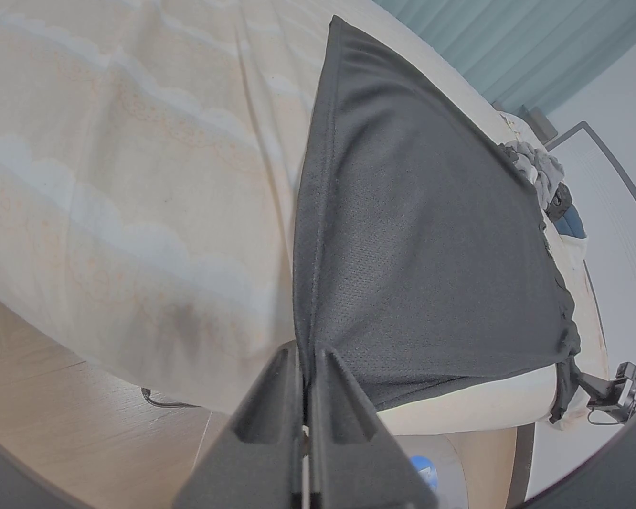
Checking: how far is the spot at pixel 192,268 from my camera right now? ~3.5 inches
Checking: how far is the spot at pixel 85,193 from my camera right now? ~2.8 inches
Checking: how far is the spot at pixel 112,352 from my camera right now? ~3.0 inches
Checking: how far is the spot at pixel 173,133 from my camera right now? ~3.8 inches
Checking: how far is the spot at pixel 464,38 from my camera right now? ~40.7 inches
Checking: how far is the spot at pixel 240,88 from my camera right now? ~5.1 inches
